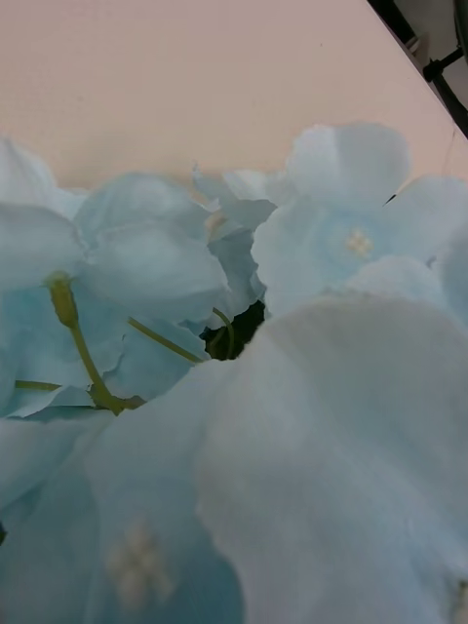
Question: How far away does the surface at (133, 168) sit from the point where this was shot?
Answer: about 12.8cm

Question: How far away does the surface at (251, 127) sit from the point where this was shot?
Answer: about 15.6cm

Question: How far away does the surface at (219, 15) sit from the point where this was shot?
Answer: about 15.3cm

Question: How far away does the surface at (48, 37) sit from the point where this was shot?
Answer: about 11.8cm

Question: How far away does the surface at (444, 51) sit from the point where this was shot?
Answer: about 140.9cm

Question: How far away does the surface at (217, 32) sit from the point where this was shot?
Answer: about 15.2cm

